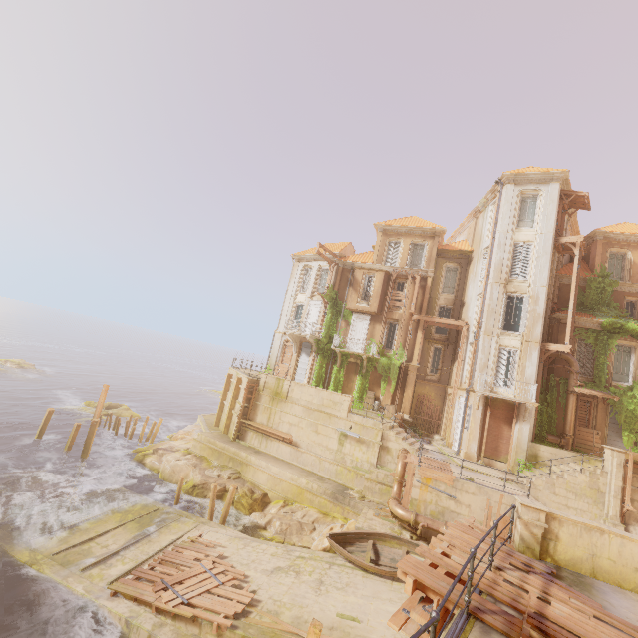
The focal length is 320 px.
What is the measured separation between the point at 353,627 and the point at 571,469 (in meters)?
14.8

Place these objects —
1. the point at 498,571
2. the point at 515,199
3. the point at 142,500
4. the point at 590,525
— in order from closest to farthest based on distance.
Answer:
the point at 498,571
the point at 590,525
the point at 142,500
the point at 515,199

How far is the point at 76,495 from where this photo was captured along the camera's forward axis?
18.7 meters

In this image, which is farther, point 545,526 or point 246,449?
point 246,449

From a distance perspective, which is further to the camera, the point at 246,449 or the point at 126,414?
the point at 126,414

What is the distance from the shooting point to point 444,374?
27625mm

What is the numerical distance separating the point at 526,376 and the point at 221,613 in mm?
20524

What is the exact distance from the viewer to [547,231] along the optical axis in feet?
72.6

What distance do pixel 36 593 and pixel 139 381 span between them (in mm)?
58982

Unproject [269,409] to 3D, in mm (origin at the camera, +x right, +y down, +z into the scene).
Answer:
(-3913, 7154, 25297)

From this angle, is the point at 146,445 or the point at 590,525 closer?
the point at 590,525

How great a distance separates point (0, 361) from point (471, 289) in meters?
64.2

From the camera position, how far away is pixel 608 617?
5809 millimetres

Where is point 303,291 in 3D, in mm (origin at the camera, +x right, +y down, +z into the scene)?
(-1586, -2814, 32750)

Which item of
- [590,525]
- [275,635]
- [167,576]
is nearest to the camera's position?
[590,525]

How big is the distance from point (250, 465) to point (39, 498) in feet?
38.4

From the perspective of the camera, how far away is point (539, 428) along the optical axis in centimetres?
2106

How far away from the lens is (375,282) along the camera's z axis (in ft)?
95.3

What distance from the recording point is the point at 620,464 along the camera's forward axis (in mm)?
16406

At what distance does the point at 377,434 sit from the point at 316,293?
15.4 metres

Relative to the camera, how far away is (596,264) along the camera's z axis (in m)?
25.0

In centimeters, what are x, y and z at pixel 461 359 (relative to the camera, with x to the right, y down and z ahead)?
(1115, 317, 2503)

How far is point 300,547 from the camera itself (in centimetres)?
1598
